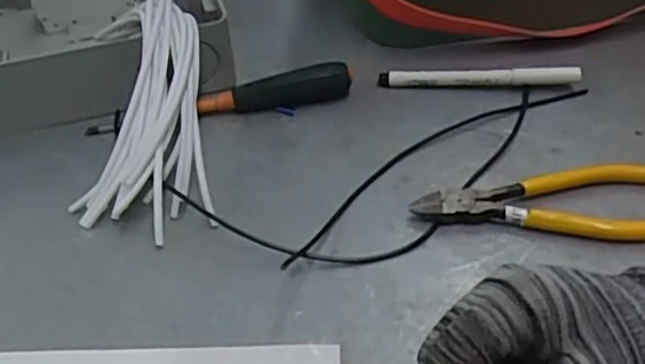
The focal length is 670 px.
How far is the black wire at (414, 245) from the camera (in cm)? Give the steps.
Opposite edges: (180, 197), (587, 91)
Physical size parallel to the image plane ≈ 26.5 cm
Size in pixels = sqrt((587 - 180)^2 + (197 - 91)^2) = 421 px
Distance = focal length * physical size / size in pixels = 670 * 26.5 / 421 = 42.2 cm
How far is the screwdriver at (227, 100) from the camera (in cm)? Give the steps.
Opposite edges: (87, 130), (350, 76)
Physical size parallel to the image plane ≈ 19.5 cm
Size in pixels = sqrt((350 - 87)^2 + (130 - 76)^2) = 268 px
Distance = focal length * physical size / size in pixels = 670 * 19.5 / 268 = 48.8 cm
